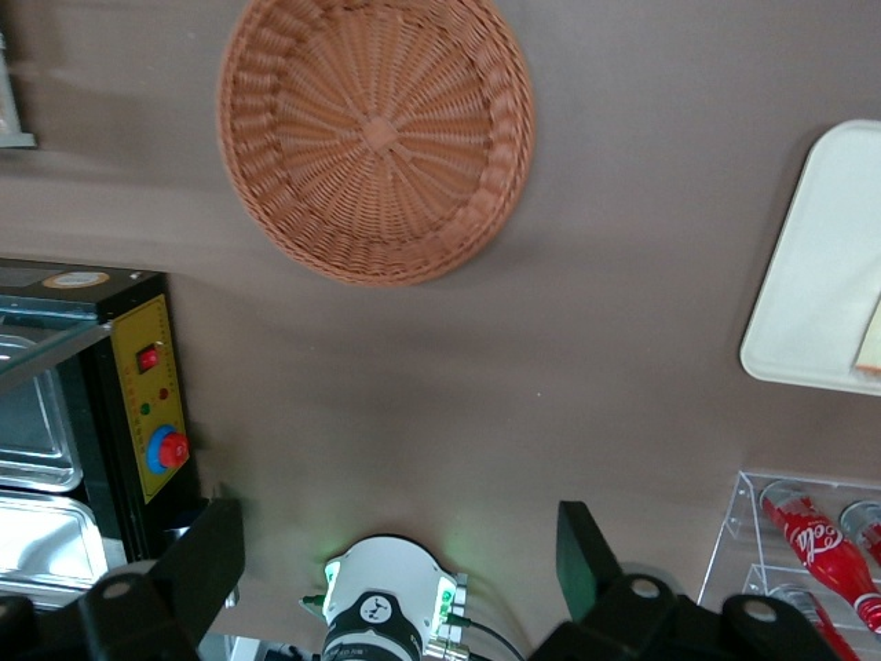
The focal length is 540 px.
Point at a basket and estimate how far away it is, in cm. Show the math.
Pixel: (377, 130)
Opposite edges: (222, 142), (533, 142)
Apparent span = 533 - 222 = 311 px
Physical span ≈ 29.3 cm
Depth = focal length · physical span / apparent span = 540 · 29.3 / 311 = 50.9 cm
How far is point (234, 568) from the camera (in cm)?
14.5
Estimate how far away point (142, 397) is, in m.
0.59
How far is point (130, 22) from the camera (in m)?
0.52
